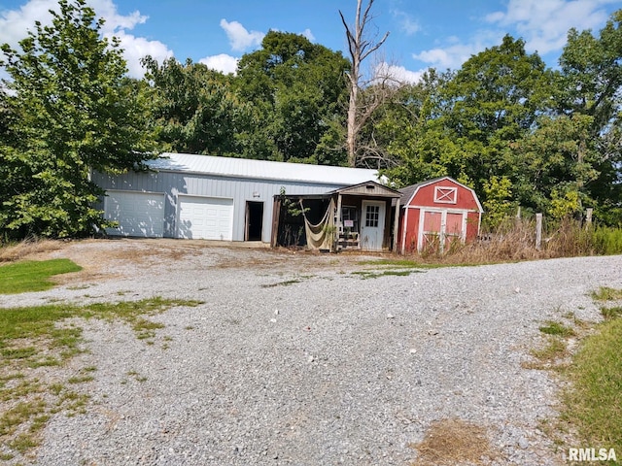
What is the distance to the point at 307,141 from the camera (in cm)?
3167

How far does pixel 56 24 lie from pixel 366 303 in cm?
1761

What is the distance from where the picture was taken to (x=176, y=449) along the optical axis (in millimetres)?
3312

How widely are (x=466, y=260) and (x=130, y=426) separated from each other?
464 inches

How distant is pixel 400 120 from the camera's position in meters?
30.6

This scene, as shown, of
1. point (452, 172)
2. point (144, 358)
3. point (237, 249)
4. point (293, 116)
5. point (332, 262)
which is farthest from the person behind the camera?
point (293, 116)

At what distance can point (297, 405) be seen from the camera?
4.05 m

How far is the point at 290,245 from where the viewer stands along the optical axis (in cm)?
1891

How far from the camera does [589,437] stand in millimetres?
3309

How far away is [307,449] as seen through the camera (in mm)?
3375

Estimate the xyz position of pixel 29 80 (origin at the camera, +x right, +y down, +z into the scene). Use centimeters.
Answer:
(-1117, -608, 1736)

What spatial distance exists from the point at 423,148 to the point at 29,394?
70.2 ft

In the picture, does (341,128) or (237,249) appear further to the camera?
(341,128)

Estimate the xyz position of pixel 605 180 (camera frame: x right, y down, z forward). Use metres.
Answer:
(16.42, -2.95, 24.34)

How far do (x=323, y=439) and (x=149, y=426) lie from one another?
4.71 feet

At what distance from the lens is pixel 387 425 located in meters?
3.70

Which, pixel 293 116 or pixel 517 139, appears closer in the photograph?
pixel 517 139

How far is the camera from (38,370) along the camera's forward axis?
4633 millimetres

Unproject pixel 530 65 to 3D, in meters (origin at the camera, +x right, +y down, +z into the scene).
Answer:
(12.35, -9.45, 24.66)

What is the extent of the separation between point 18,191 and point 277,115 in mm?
17660

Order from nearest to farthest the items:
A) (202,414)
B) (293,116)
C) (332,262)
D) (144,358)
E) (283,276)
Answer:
(202,414), (144,358), (283,276), (332,262), (293,116)

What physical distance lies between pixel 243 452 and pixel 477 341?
340 centimetres

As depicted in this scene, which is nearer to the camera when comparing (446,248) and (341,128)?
(446,248)
